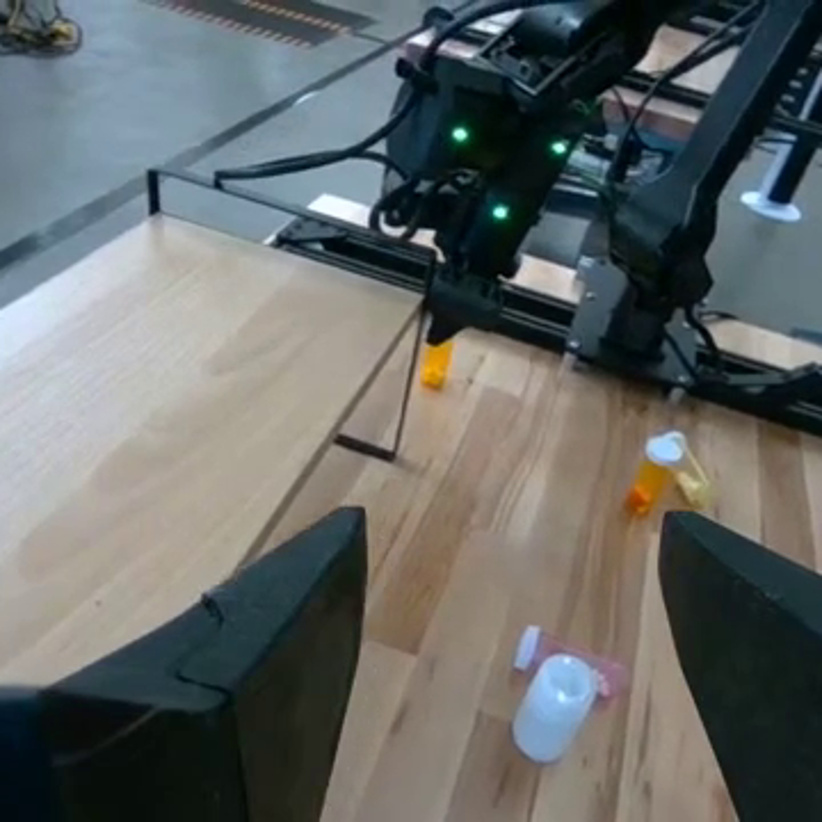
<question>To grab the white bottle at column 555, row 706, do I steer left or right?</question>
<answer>Right.</answer>
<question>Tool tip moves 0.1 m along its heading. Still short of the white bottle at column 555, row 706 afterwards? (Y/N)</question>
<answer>Y.</answer>
